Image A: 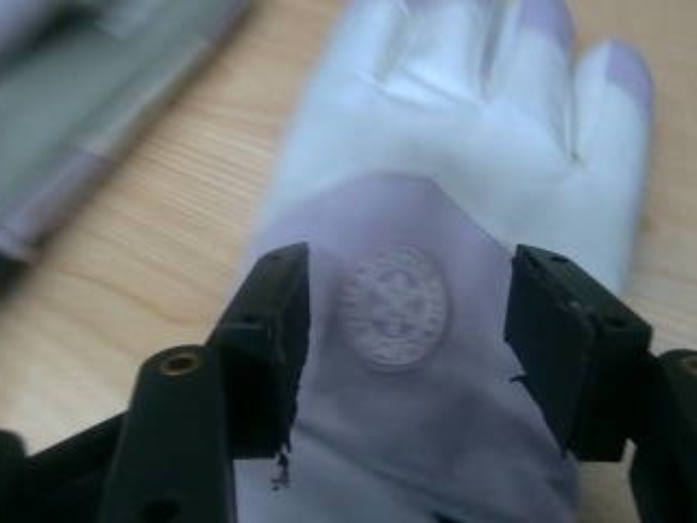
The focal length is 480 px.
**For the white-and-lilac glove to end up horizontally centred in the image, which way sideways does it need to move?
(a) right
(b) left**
b

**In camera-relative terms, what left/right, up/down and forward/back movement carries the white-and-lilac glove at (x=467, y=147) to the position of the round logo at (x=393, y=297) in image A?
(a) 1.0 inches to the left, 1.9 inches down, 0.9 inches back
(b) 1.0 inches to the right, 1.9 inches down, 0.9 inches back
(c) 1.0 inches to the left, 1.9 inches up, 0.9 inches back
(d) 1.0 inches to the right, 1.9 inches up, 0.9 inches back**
a

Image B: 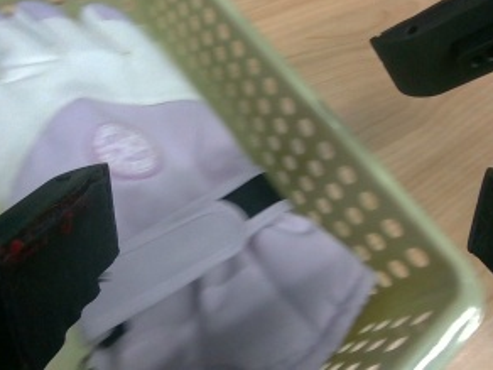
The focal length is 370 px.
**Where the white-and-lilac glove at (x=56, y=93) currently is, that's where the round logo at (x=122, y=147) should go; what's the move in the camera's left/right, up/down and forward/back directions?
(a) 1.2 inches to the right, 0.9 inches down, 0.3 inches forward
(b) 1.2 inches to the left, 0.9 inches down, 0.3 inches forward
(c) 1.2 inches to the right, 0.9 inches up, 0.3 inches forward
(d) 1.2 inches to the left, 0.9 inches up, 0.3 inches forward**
d

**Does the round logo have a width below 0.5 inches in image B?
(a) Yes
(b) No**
b

